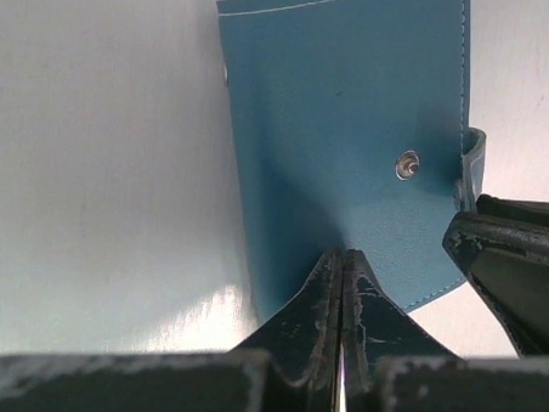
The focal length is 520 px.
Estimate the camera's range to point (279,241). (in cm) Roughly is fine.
14 centimeters, roughly.
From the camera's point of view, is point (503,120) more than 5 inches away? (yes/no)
Yes.
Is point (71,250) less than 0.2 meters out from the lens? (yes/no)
Yes.
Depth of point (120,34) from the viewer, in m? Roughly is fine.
It's roughly 0.11 meters from the lens.
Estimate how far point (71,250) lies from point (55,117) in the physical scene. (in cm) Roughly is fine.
approx 3 centimeters
